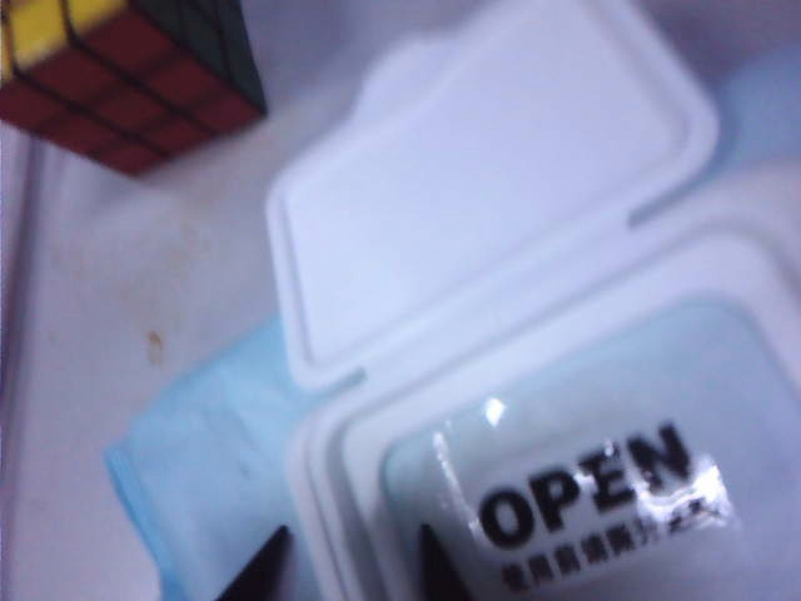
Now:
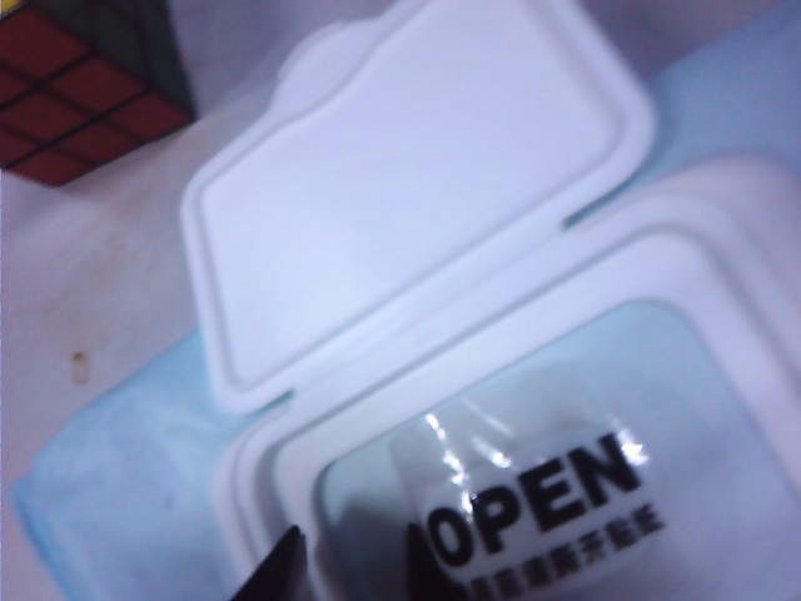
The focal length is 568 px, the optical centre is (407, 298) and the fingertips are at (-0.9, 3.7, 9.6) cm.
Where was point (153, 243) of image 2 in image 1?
[228, 234]
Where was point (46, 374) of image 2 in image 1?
[126, 353]
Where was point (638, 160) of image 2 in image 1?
[701, 163]
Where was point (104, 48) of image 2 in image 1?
[192, 47]
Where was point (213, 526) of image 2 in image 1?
[287, 494]
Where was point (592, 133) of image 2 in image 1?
[659, 137]
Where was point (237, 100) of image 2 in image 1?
[307, 98]
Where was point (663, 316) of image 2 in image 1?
[724, 314]
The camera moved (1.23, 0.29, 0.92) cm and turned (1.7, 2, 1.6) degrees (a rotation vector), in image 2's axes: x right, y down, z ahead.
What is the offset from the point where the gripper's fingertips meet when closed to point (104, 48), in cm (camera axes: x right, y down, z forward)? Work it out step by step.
Same point in image 1: (192, 47)
Lens distortion: small
Without the rotation = (192, 47) rotated by (-1.7, -2, -1.6) degrees = (165, 70)
Shift in x = 165 − 104 = 61 px
Pixels from centre = 165 − 407 = -242 px
Depth = (focal length × move right − pixels from centre × move ahead) ÷ shift = (568 × 1.23 − (-242) × 0.92) ÷ 61 = (698.64 − (-222.64)) ÷ 61 = 921.28 ÷ 61 = 15.1 cm
Right of the camera = (x − centre x) × depth ÷ focal length = (104 − 407) × 15.1 ÷ 568 = -8.1 cm
Down from the camera = (y − centre y) × depth ÷ focal length = (48 − 298) × 15.1 ÷ 568 = -6.6 cm
From the fingertips = (right, down, depth) − fingertips = (-8.1, -6.6, 15.1) − (-0.9, 3.7, 9.6) = (-7.2, -10.3, 5.5) cm
If I closed now, would that point be between the fingertips? no
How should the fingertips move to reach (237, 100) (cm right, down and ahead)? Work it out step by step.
Same point in image 1: (307, 98)
Lens distortion: small
Without the rotation = (307, 98) rotated by (-1.7, -2, -1.6) degrees = (282, 119)
Shift in x = 282 − 237 = 45 px
Pixels from centre = 282 − 407 = -125 px
Depth = (focal length × move right − pixels from centre × move ahead) ÷ shift = (568 × 1.23 − (-125) × 0.92) ÷ 45 = (698.64 − (-115)) ÷ 45 = 813.64 ÷ 45 = 18.1 cm
Right of the camera = (x − centre x) × depth ÷ focal length = (237 − 407) × 18.1 ÷ 568 = -5.4 cm
Down from the camera = (y − centre y) × depth ÷ focal length = (100 − 298) × 18.1 ÷ 568 = -6.3 cm
From the fingertips = (right, down, depth) − fingertips = (-5.4, -6.3, 18.1) − (-0.9, 3.7, 9.6) = (-4.5, -10.0, 8.5) cm
If I closed now, would that point be between the fingertips? no
